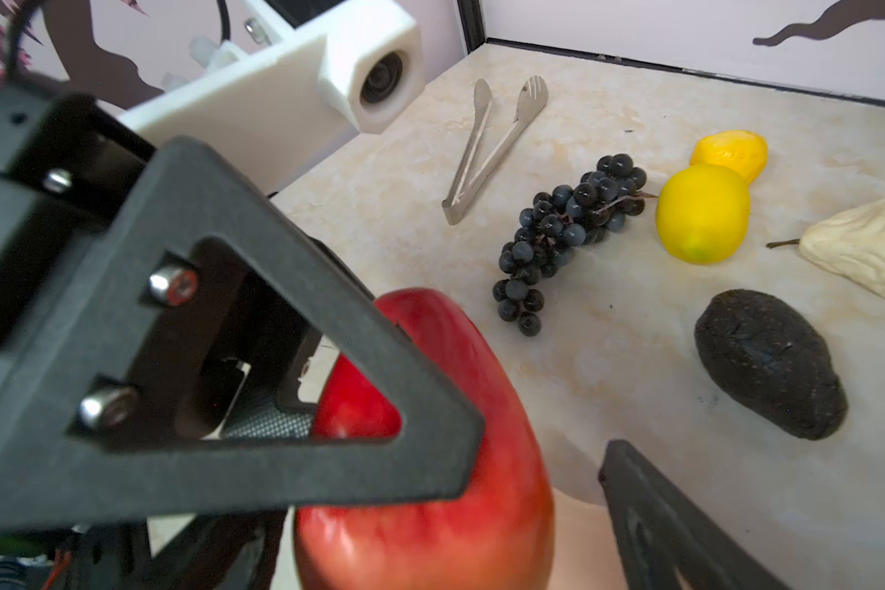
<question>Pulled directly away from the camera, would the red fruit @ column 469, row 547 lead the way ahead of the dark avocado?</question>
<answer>No.</answer>
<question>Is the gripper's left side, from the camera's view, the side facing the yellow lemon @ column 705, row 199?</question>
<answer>No.</answer>
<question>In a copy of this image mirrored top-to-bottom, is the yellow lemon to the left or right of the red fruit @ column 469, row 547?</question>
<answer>Right.</answer>
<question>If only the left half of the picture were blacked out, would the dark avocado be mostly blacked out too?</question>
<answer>No.</answer>
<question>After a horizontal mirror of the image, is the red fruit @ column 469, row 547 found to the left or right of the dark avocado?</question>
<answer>Right.</answer>
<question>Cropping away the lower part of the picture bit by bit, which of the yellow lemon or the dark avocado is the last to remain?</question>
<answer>The yellow lemon.</answer>
